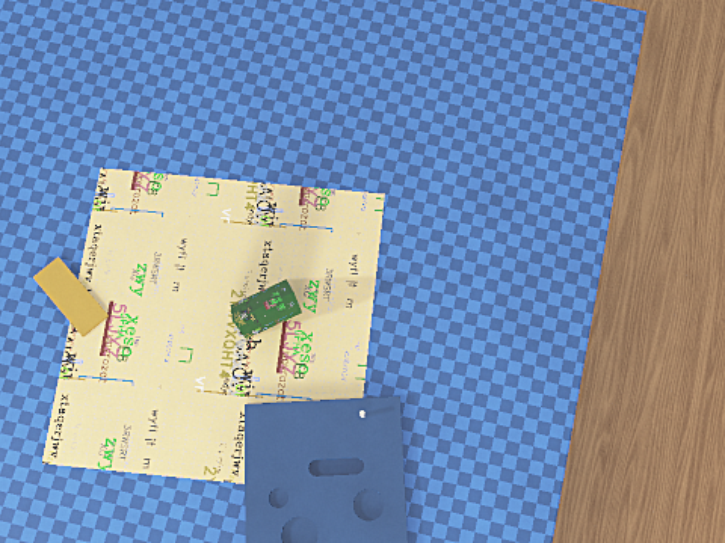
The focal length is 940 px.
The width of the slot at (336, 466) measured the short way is 16 millimeters.
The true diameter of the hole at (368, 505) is 30 millimeters.
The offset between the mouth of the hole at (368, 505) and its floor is 6 millimeters.
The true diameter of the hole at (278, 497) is 19 millimeters.
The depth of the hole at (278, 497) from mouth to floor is 5 millimeters.
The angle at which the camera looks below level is 74 degrees.
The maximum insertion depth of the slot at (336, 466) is 7 millimeters.
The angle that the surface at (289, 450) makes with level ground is 0 degrees.
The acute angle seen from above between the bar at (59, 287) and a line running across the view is 48 degrees.
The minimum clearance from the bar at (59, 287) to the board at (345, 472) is 171 millimeters.
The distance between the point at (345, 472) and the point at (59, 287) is 352 millimeters.
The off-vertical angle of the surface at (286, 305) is 1 degree.
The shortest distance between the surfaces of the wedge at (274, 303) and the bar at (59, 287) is 125 millimeters.
